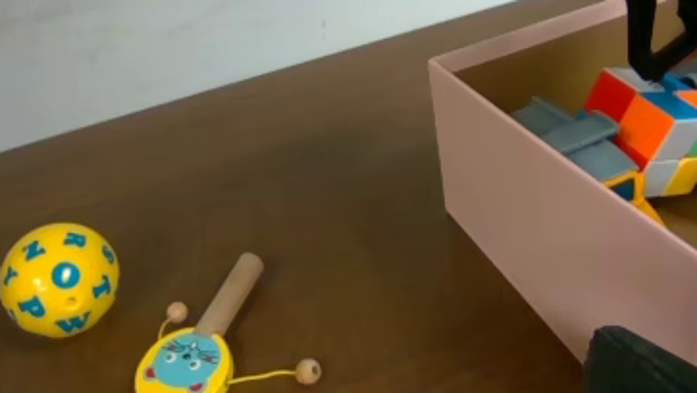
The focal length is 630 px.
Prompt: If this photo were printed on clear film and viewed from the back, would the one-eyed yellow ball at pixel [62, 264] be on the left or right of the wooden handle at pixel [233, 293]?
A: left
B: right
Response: B

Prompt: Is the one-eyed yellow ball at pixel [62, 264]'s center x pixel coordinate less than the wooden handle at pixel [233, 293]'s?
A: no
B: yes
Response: B

